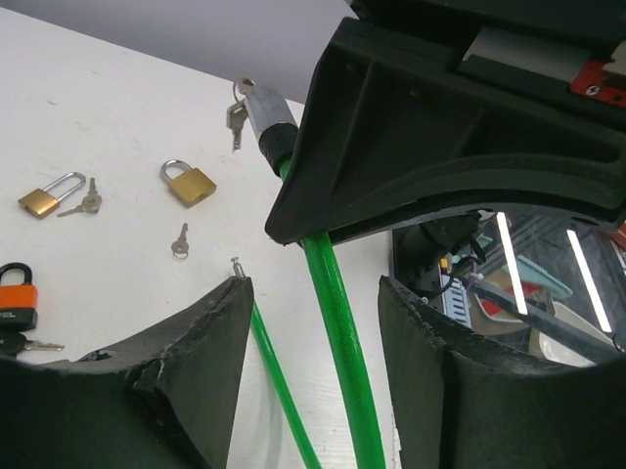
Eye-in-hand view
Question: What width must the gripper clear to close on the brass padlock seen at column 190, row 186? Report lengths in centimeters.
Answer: ~4.8 centimeters

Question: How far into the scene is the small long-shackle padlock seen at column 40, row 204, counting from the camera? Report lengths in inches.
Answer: ~16.7 inches

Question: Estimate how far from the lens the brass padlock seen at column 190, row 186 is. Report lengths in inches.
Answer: ~19.5 inches

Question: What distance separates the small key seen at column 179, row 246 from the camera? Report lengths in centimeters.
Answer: ~46.1 centimeters

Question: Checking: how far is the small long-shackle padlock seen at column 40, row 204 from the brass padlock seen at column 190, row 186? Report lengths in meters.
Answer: ~0.165 meters

